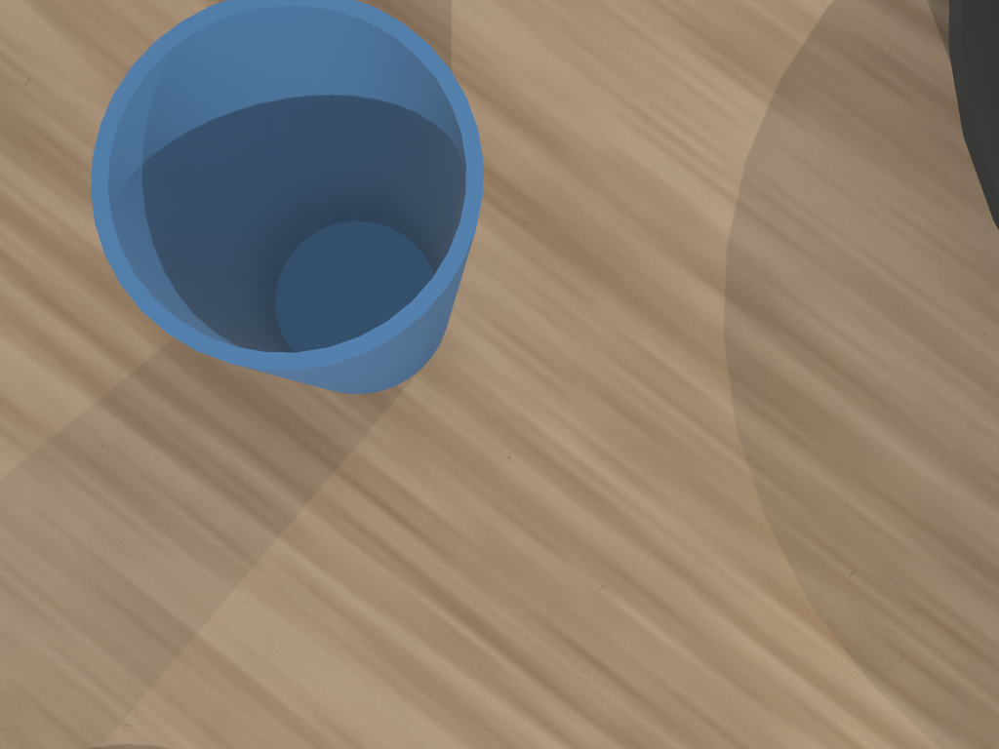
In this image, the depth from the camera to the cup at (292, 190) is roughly 0.312 metres.
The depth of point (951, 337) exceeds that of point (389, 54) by 0.101 metres.
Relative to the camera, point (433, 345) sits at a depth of 0.313 metres.
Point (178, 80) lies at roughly 0.242 metres from the camera.
